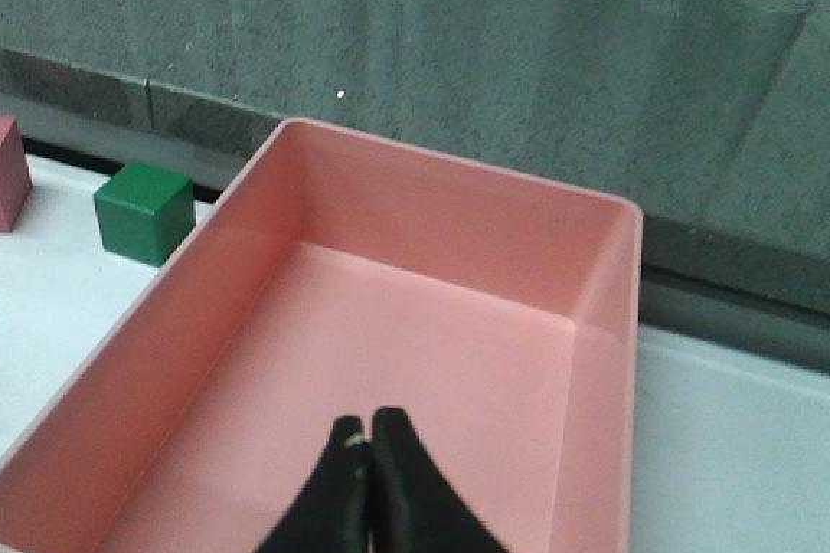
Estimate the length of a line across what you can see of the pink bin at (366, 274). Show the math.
Physical span ≈ 25.5 cm
Edges: (77, 372), (631, 396)
Apparent span = √((631 − 77)² + (396 − 372)²) = 555 px
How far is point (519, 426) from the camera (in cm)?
43.5
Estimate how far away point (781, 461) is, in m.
0.438
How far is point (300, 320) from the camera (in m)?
0.477
